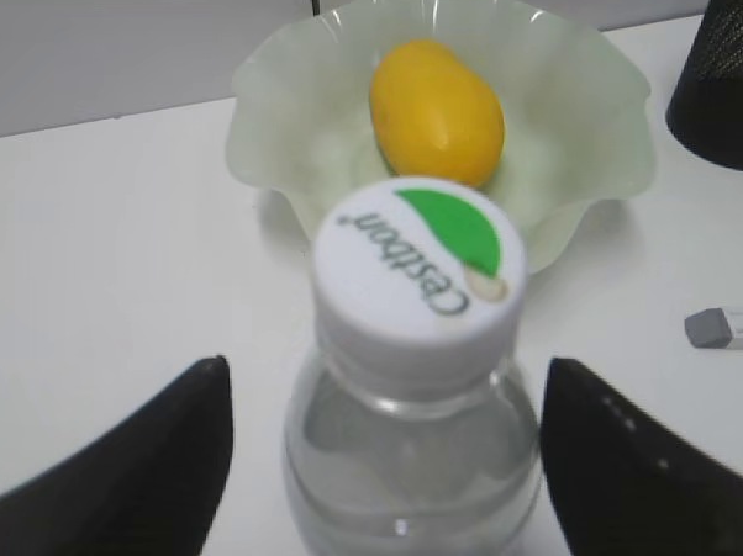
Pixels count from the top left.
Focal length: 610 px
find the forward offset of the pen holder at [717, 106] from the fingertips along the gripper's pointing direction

approximately 23.1 centimeters

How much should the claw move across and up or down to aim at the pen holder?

right 18.0 centimeters, then up 2.4 centimeters

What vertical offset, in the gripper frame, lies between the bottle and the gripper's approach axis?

down 0.3 centimeters

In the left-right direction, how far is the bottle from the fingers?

right 0.5 centimeters

